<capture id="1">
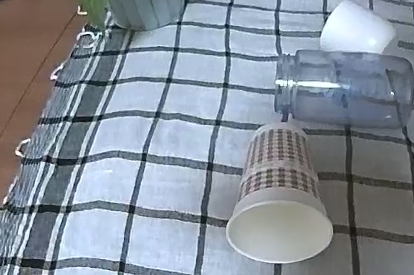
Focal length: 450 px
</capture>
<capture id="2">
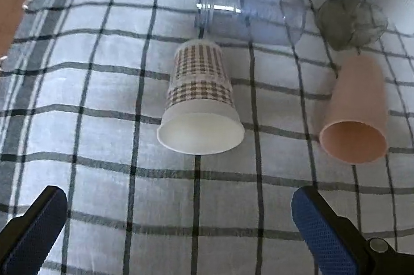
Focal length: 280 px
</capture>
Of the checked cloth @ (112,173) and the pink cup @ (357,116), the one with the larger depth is the checked cloth.
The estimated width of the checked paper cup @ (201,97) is 5.8 centimeters.
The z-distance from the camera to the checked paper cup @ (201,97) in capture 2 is 21.1 centimeters.
